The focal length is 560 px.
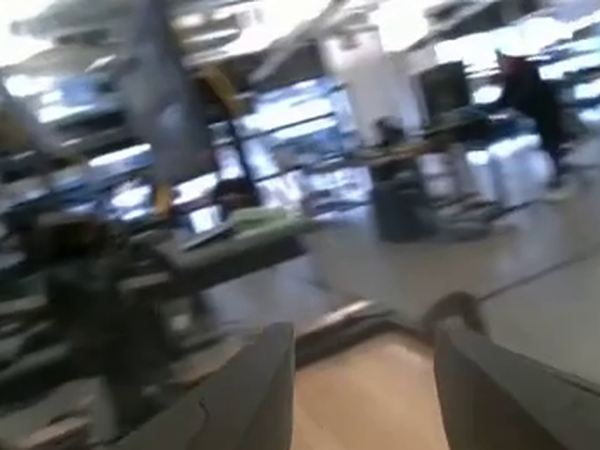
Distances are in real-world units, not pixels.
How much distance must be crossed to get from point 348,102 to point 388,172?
68.6 centimetres

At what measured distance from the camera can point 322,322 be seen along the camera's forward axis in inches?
34.47

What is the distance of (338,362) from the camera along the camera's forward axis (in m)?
0.742

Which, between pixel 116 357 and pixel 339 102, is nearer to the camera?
pixel 116 357

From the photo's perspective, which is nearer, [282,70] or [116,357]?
[116,357]

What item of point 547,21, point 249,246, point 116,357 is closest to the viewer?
point 116,357

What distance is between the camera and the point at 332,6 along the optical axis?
4.717 m

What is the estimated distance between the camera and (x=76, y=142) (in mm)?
4687

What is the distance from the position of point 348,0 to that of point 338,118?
3.152 ft

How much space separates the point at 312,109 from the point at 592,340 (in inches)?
123.81

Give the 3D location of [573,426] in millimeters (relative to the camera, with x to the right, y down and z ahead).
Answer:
(32, 24, 64)

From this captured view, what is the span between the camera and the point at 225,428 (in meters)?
0.064

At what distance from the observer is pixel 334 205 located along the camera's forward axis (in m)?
4.983

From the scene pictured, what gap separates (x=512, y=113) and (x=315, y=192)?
1769 mm

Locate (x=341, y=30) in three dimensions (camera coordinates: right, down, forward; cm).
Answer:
(35.7, -163.9, 477.6)

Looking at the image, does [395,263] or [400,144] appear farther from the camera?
[400,144]

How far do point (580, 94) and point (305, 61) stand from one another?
224.6 cm

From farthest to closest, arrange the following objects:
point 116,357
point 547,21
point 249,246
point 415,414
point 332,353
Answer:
1. point 547,21
2. point 249,246
3. point 332,353
4. point 116,357
5. point 415,414

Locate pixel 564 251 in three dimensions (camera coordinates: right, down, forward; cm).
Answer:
(170.6, 17.3, 353.6)

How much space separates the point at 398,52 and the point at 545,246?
2088 millimetres

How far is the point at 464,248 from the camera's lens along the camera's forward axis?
4.294 metres

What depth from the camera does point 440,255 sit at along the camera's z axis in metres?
4.347

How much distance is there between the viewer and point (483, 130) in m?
4.619
